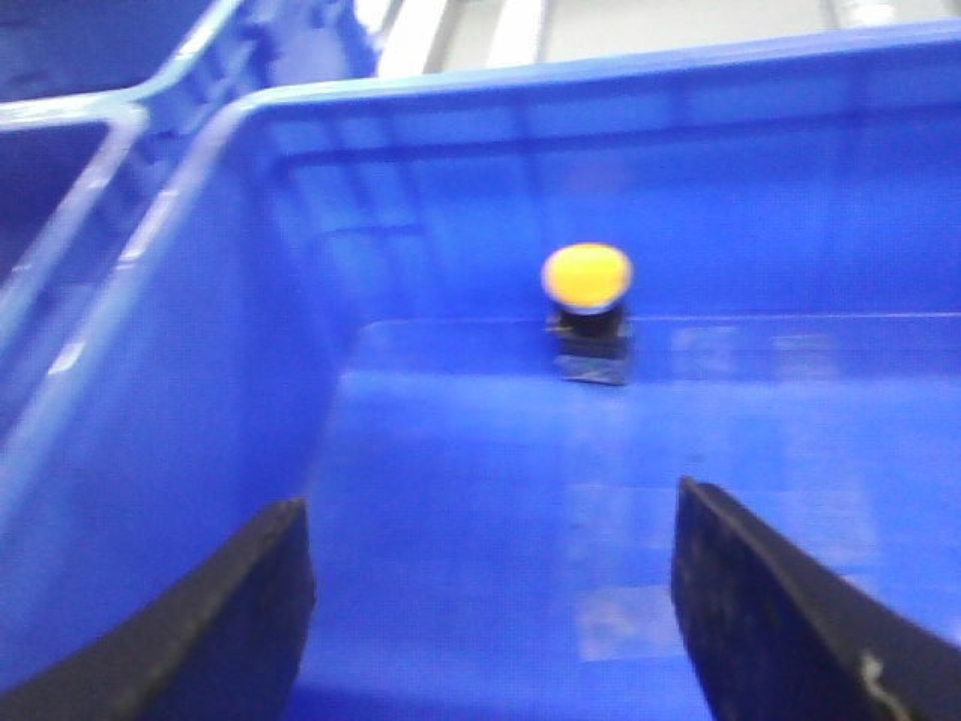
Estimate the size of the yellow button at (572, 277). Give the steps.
Actual size ≈ 4.1 cm
Edges: (542, 277), (629, 277)
Size in the image = 629 − 542 = 87 px
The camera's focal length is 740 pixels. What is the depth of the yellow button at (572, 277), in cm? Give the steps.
Distance from the camera = focal length × actual size / size in the image = 740 × 4.1 / 87 = 34.9 cm
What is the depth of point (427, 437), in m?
0.409
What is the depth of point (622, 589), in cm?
33.8
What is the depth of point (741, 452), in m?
0.367
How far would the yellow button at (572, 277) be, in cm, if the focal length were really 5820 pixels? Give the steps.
Distance from the camera = focal length × actual size / size in the image = 5820 × 4.1 / 87 = 274.3 cm
